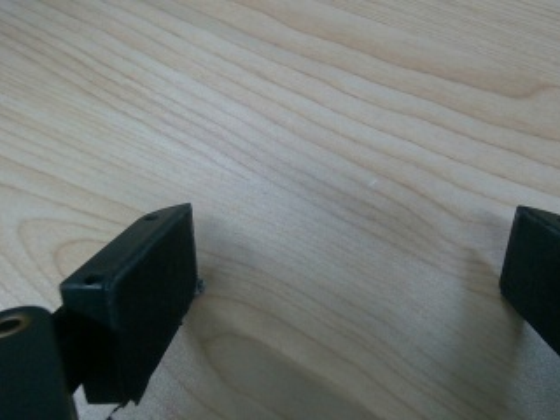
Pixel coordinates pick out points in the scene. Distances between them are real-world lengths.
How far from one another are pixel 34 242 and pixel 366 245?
3.77 inches

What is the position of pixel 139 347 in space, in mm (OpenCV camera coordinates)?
(-25, 25, 70)

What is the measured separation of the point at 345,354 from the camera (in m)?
0.094

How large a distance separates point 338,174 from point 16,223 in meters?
0.097

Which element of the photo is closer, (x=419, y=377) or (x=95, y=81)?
(x=419, y=377)

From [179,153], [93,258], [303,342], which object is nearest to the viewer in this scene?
[93,258]

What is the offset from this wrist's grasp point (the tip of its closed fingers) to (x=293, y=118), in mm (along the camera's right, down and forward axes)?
(-13, -37, 17)

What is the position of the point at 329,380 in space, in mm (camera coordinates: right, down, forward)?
(12, 42, 92)

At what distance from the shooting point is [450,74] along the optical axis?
132 millimetres

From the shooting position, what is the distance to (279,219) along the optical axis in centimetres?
11.2

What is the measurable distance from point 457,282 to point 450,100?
65 mm

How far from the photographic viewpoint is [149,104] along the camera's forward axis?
0.136 metres

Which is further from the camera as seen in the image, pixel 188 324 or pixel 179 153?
pixel 179 153

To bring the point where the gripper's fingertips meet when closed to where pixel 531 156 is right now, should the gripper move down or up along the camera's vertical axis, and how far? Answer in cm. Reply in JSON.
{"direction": "up", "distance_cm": 2.3}

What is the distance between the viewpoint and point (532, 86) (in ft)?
0.416

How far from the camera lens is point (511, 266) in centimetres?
8.7

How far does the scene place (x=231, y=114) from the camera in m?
0.131

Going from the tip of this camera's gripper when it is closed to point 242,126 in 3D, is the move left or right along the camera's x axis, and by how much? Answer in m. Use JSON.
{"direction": "left", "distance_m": 0.030}

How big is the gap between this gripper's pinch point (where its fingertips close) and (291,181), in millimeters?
22

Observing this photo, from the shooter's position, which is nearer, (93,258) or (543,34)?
(93,258)

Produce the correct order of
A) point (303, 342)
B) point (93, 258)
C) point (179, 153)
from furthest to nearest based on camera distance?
point (179, 153) > point (303, 342) > point (93, 258)

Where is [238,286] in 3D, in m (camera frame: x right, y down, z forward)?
(-0.011, 0.021, 0.104)

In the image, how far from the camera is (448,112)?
12.4 centimetres

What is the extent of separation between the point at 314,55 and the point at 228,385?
0.374ft

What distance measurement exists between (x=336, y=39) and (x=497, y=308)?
10.9 cm

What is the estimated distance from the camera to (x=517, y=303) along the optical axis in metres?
0.091

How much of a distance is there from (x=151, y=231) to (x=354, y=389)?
0.196 ft
